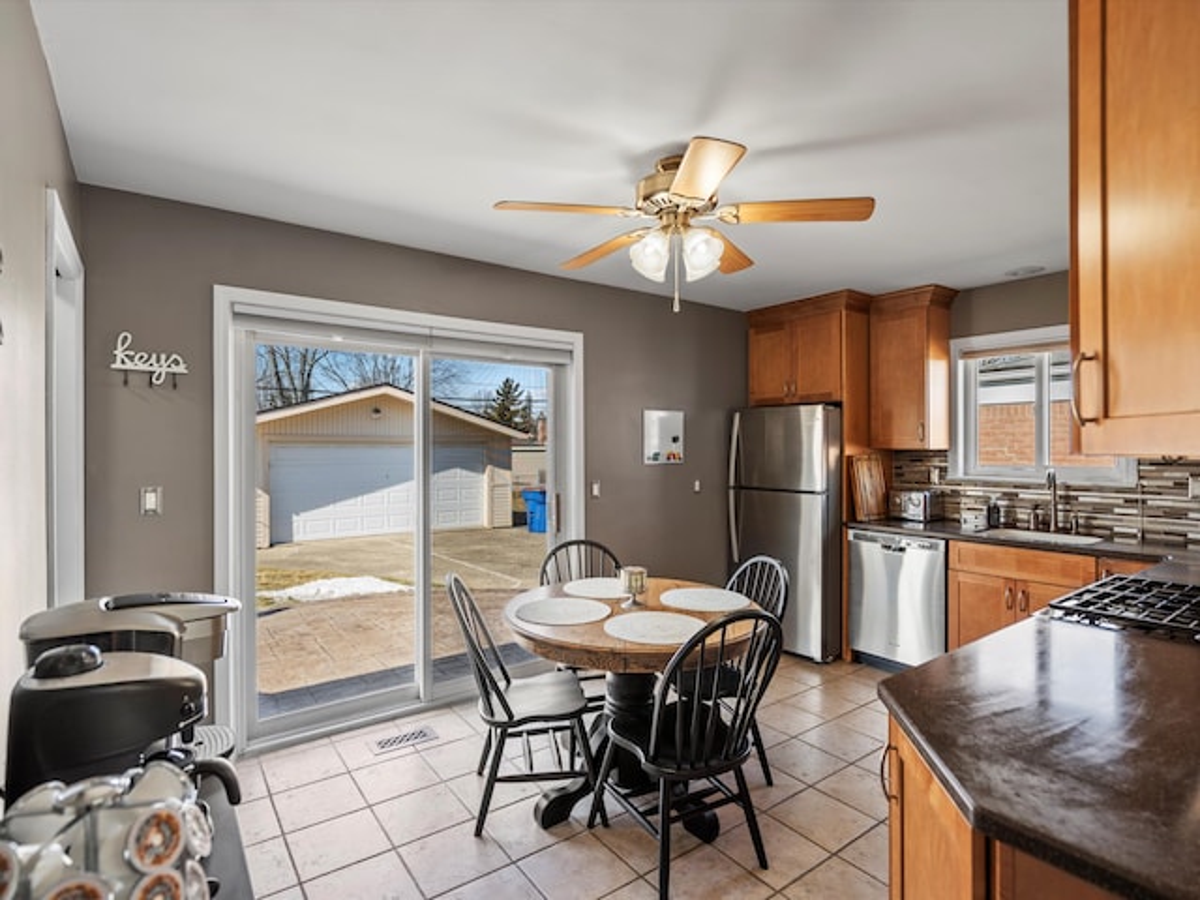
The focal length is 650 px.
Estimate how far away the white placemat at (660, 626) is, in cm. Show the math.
Edges: (603, 625), (699, 630)
Actual size ≈ 35.0 cm
Size in pixels = sqrt((699 - 603)^2 + (630 - 625)^2) = 96 px
Depth = focal length * actual size / size in pixels = 650 * 35.0 / 96 = 237.0 cm
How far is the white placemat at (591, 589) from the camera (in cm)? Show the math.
Edges: (563, 588), (624, 588)
Actual size ≈ 27.9 cm
Size in pixels = 624 - 563 = 61 px
Depth = focal length * actual size / size in pixels = 650 * 27.9 / 61 = 297.3 cm
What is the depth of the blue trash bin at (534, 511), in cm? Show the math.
Edges: (534, 488), (536, 533)
Actual size ≈ 27.5 cm
Size in pixels = sqrt((536 - 534)^2 + (533 - 488)^2) = 45 px
Depth = focal length * actual size / size in pixels = 650 * 27.5 / 45 = 397.2 cm
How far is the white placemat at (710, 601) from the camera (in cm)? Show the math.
Edges: (659, 596), (751, 603)
Actual size ≈ 39.6 cm
Size in pixels = sqrt((751 - 659)^2 + (603 - 596)^2) = 92 px
Depth = focal length * actual size / size in pixels = 650 * 39.6 / 92 = 279.8 cm
